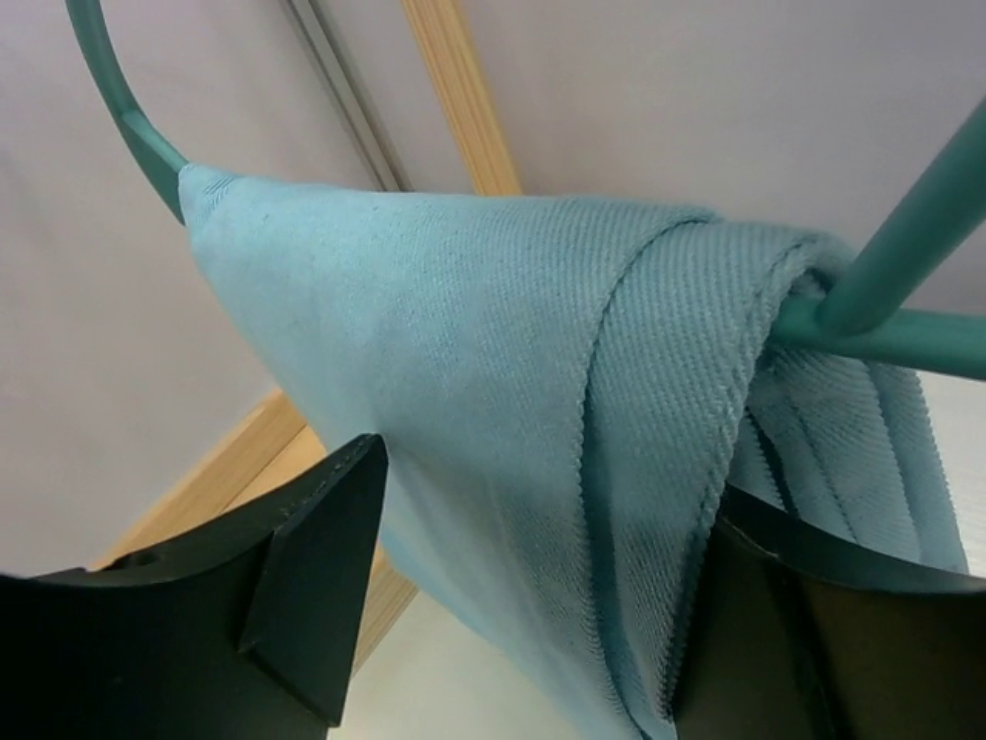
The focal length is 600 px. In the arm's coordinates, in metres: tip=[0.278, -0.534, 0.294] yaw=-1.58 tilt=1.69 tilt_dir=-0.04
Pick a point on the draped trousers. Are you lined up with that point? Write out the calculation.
Draped trousers: at (510, 386)
Going straight down, the gripper lands at: (504, 448)
Error right in the picture ≈ 0.013 m
Error up in the picture ≈ -0.019 m, ignoring height (the point only appears above the landing spot because of the viewpoint)
Picture right, in the arm's axes = (cos(yaw), sin(yaw)) = (cos(-1.58), sin(-1.58)) = (-0.009, -1.000)
Picture up, in the arm's axes = (-sin(yaw), cos(yaw)) = (1.000, -0.009)
Move = error right × picture right + error up × picture up = 0.013 × (-0.009, -1.000) + (-0.019) × (1.000, -0.009) = (-0.019, -0.013) m
Target = tip + move = (0.278, -0.534) + (-0.019, -0.013) = (0.259, -0.547) m
Length of the move = √((-0.019)² + (-0.013)²) = 0.023 m
Lined up (within 0.02 m)? 0.023 ≥ 0.02, so no
